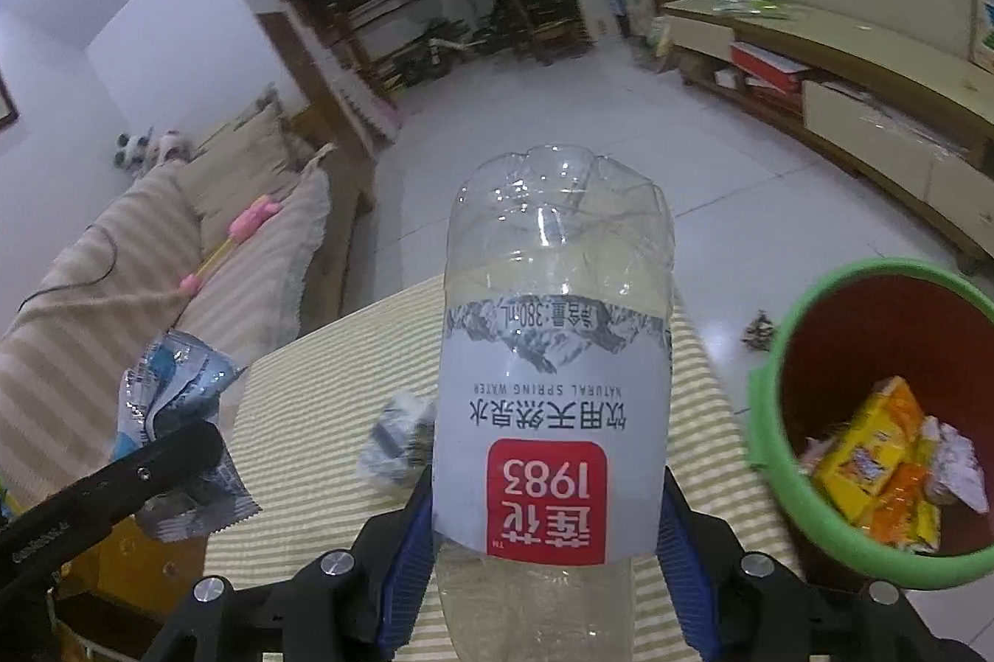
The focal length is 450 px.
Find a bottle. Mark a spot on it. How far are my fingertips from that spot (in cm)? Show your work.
Where the fingertips would meet: pixel (548, 490), depth: about 12.9 cm
Bottle: pixel (553, 400), depth: about 8.6 cm
Ahead = object depth - fingertip depth = 8.6 - 12.9 = -4.3 cm
Right of the fingertips: about 0.1 cm
Down from the fingertips: about -3.0 cm
Distance = sqrt(ahead^2 + right^2 + down^2) = sqrt((-4.3)^2 + 0.1^2 + (-3.0)^2) = 5.2 cm
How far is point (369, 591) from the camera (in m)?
0.07
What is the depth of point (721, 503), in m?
0.26
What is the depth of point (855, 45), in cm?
75.8
